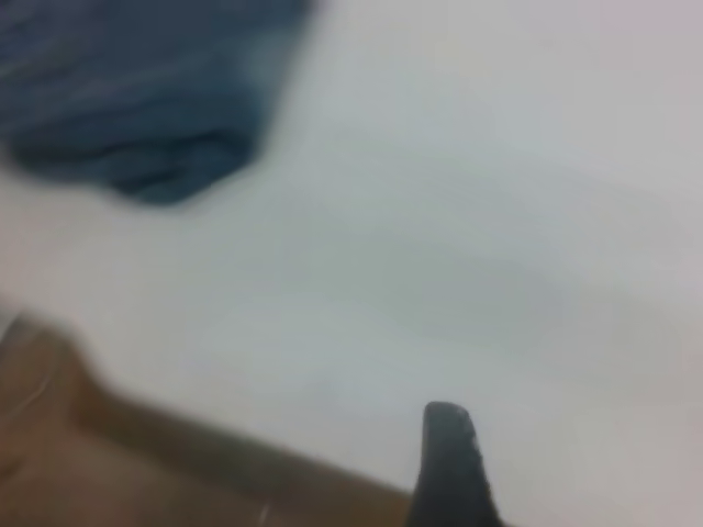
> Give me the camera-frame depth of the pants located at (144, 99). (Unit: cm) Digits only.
48.8
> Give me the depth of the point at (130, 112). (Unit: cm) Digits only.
48.5
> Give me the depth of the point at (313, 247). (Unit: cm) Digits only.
43.4
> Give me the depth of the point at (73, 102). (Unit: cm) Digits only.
49.2
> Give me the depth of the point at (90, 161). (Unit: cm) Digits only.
47.3
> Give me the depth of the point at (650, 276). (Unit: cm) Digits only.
40.7
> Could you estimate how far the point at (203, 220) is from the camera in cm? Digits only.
44.9
